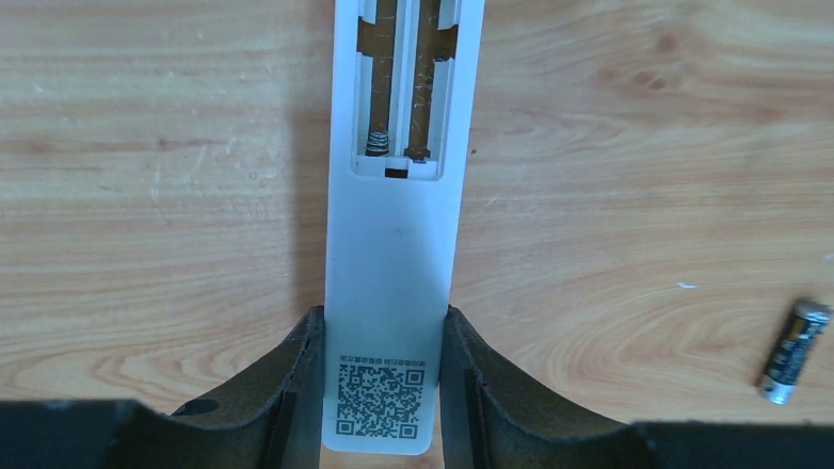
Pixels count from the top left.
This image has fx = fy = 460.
Operator: In image terms, is the dark battery left of the end effector?
Robot: Nope
Operator: How distant is the QR label from the gripper fingertips? A rough figure will do. Say it as you would aloud.
Robot: Twenty-five millimetres
Operator: How far does the dark battery lie from the point of view of this shot? A rough figure will do. Say it as you would aloud.
Robot: One hundred sixty-nine millimetres
